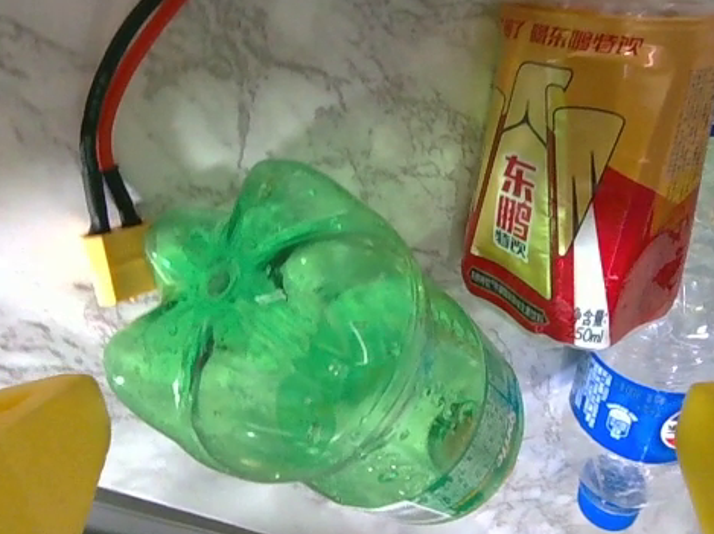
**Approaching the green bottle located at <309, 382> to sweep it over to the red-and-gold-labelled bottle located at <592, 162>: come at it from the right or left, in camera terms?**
left

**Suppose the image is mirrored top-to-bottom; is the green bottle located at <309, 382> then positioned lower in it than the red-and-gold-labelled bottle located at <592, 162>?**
no

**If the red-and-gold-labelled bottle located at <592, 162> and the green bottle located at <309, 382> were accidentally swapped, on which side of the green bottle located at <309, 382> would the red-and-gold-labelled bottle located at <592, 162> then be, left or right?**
left

